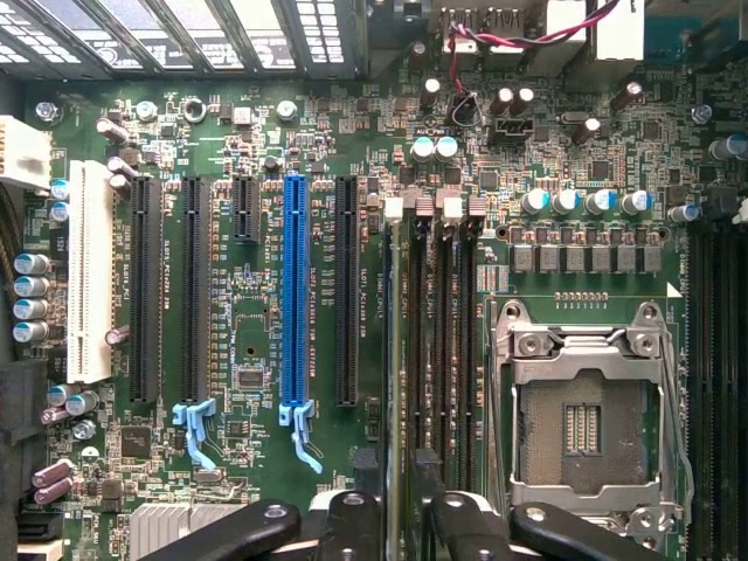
(1) The empty processor socket seen at (581, 428) width, in centimetres? Format: JSON
Solution: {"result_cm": 4.7}
(2) From the motherboard seen at (247, 339), how far is the empty processor socket seen at (581, 428), in centimetres? Format: JSON
Solution: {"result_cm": 14.0}
